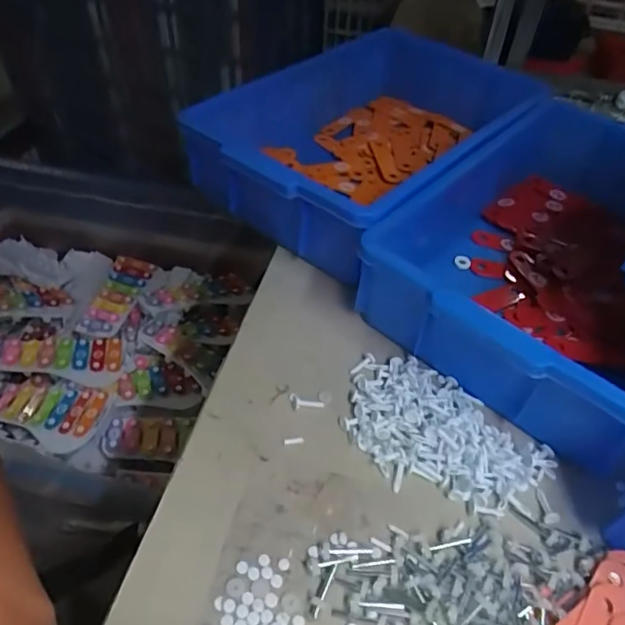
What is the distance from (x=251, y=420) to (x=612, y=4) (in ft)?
3.68

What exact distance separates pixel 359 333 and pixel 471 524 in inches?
6.93

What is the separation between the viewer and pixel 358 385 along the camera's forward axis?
424mm

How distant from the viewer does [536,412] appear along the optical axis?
1.244ft

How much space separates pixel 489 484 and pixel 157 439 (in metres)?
0.61

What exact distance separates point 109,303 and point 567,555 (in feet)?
3.01

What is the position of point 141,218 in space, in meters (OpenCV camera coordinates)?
(-0.366, -0.201, 1.116)

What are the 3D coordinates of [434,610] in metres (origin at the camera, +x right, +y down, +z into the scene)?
(0.073, 0.179, 0.313)

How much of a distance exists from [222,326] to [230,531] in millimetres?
714

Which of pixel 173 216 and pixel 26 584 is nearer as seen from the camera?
pixel 26 584

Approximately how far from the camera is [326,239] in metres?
0.47

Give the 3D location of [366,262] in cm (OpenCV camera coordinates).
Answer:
(4.1, -3.8, 40.3)

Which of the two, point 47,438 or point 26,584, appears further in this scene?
point 47,438

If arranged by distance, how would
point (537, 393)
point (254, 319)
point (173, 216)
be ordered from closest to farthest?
point (537, 393)
point (254, 319)
point (173, 216)

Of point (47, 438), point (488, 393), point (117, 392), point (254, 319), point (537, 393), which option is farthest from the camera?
point (117, 392)

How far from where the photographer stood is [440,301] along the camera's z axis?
0.38 meters

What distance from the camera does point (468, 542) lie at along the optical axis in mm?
343

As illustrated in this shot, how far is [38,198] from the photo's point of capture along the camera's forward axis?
1123mm

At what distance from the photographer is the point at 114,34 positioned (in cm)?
92.9

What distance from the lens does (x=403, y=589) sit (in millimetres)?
322

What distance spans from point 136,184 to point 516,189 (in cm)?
77.8

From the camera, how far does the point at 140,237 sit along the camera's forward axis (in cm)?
115.4

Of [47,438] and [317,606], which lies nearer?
[317,606]
